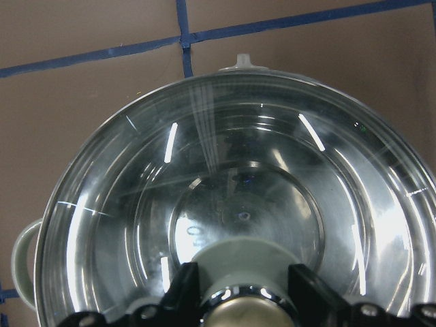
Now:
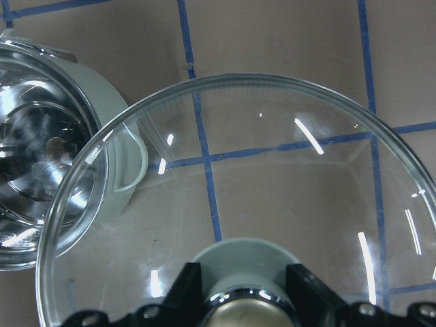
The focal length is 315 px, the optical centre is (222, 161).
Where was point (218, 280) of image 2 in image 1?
moved
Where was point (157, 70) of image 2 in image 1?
[397, 114]
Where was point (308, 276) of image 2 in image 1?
on the gripper
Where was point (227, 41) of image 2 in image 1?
out of view
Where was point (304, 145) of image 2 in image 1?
out of view
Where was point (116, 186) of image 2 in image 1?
hidden
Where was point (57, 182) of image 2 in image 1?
hidden
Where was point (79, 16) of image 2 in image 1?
[287, 39]
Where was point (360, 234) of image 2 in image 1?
out of view
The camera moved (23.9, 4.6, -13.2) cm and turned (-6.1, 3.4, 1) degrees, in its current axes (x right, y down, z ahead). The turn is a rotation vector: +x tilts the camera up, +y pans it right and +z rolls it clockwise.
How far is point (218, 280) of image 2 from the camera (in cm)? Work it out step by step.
Match in image 1: it moved, so can't triangulate
Estimated depth ≈ 14.2 cm
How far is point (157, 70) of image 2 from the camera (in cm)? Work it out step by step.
Match in image 1: (397, 114)
Lens distortion: small
Corrected for the turn = (397, 114) rotated by (6.1, -3.4, -1) degrees = (376, 78)
Disparity in x = 376 - 157 = 219 px
Pixels from centre = 376 - 222 = 154 px
Depth = (focal length · move right - pixels from centre · move ahead) / disparity = (315 · 23.9 - 154 · (-13.2)) / 219 = (7528.5 - (-2032.8)) / 219 = 9561.3 / 219 = 43.7 cm
